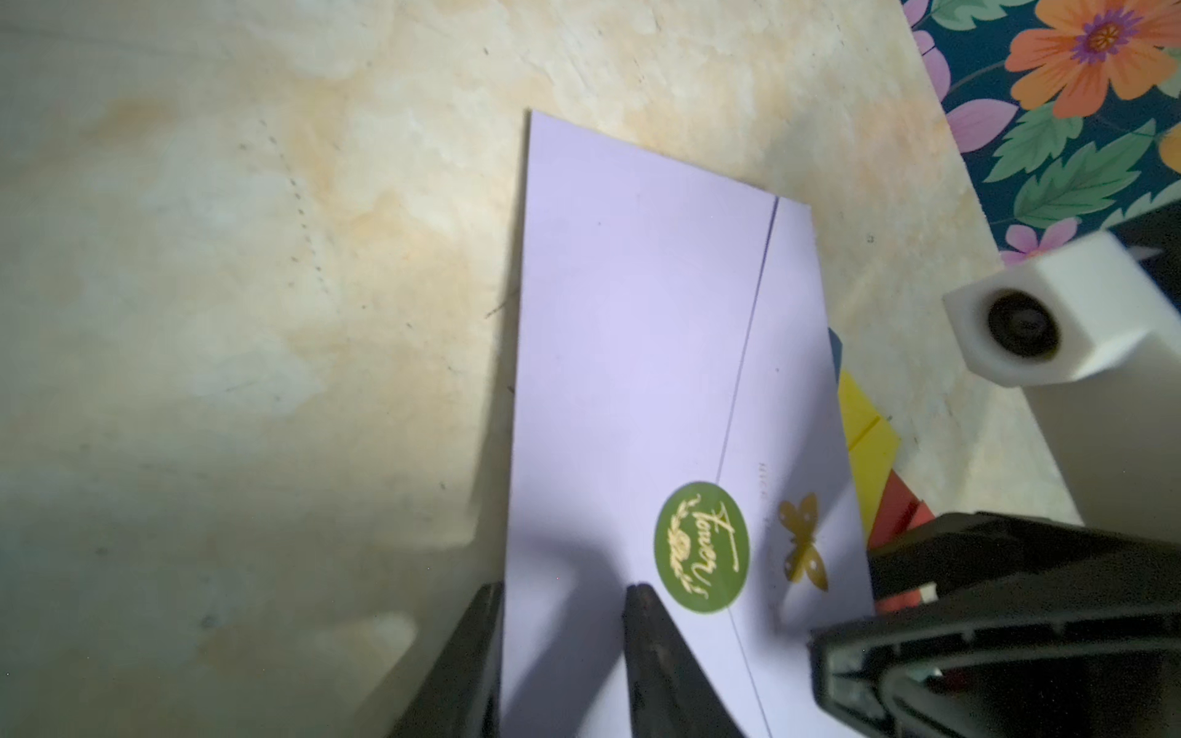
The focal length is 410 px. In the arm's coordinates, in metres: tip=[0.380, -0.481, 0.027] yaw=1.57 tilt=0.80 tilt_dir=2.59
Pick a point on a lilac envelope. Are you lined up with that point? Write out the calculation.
Lilac envelope: at (638, 320)
Where the gripper would land if it went straight down: (573, 604)
Error right in the image: about 0.021 m
Error up in the image: about 0.066 m
Image right, in the arm's axes = (cos(yaw), sin(yaw)) = (cos(1.57), sin(1.57)) = (0.001, 1.000)
Image up, in the arm's axes = (-sin(yaw), cos(yaw)) = (-1.000, 0.001)
Move = error right * image right + error up * image up = 0.021 * (0.001, 1.000) + 0.066 * (-1.000, 0.001) = (-0.066, 0.021) m
Target = tip + move = (0.380, -0.481) + (-0.066, 0.021) = (0.314, -0.460) m
Distance to move = sqrt((-0.066)^2 + 0.021^2) = 0.069 m
Lined up (within 0.02 m)? 0.069 >= 0.02, so no
